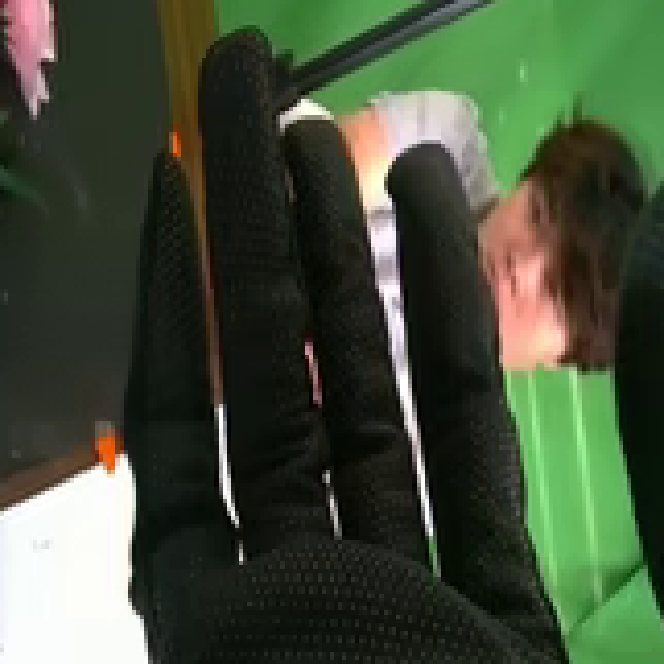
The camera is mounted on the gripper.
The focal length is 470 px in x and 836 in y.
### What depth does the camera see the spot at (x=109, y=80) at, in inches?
12.5 in

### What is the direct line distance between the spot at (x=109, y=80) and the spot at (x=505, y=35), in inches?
45.7 in

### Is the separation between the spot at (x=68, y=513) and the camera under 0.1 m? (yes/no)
no

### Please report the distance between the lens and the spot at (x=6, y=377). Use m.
0.211 m

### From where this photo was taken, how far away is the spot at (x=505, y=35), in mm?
1240 mm

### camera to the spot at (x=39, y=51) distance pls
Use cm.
23.3 cm

